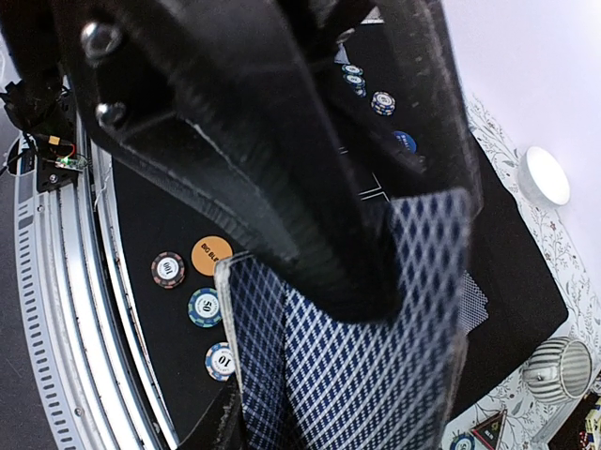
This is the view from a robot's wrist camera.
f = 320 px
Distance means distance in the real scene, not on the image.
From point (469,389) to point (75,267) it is 52.3 centimeters.
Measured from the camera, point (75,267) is 32.5 centimeters away.
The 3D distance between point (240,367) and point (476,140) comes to 59.7 centimeters.
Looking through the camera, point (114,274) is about 33.7 centimeters away.
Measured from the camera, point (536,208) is 48.4 centimeters away.
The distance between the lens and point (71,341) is 28.9 centimeters.
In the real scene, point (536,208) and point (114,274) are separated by 68.4 centimeters, point to point.
